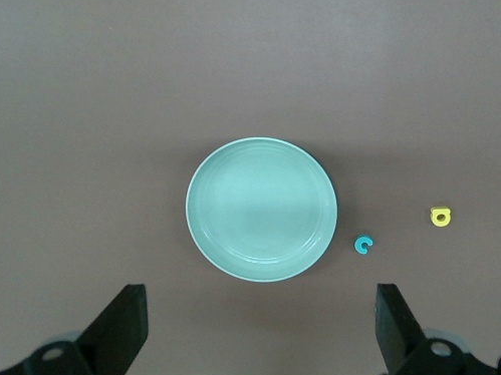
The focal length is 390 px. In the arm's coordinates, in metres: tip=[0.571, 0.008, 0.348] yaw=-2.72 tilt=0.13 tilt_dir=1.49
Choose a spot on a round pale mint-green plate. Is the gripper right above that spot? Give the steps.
Round pale mint-green plate: at (260, 199)
Spot straight below the gripper: (295, 139)
Error right in the picture ~ -0.048 m
Error up in the picture ~ -0.080 m
Picture right, in the arm's axes = (cos(yaw), sin(yaw)) = (cos(-2.72), sin(-2.72)) = (-0.912, -0.409)
Picture up, in the arm's axes = (-sin(yaw), cos(yaw)) = (0.409, -0.912)
Move = error right * picture right + error up * picture up = -0.048 * (-0.912, -0.409) + (-0.080) * (0.409, -0.912) = (0.011, 0.093) m
Goal = tip + move = (0.571, 0.008) + (0.011, 0.093) = (0.582, 0.101) m
Distance to move = sqrt(0.011**2 + 0.093**2) = 0.094 m
Lined up (within 0.02 m)? 0.094 >= 0.02, so no
